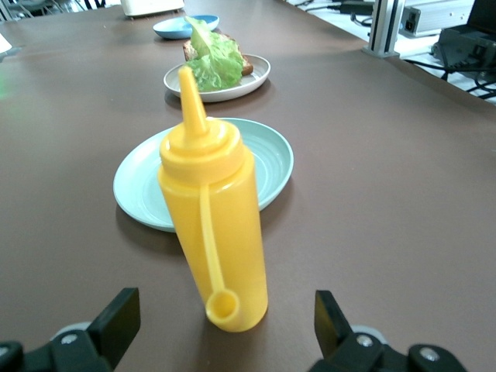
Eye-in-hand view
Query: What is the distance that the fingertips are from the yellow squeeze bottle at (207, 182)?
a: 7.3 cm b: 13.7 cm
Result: a
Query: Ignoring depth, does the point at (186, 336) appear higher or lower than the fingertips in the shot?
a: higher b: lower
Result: b
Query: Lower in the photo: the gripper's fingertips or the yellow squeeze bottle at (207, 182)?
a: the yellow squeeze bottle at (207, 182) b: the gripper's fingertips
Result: b
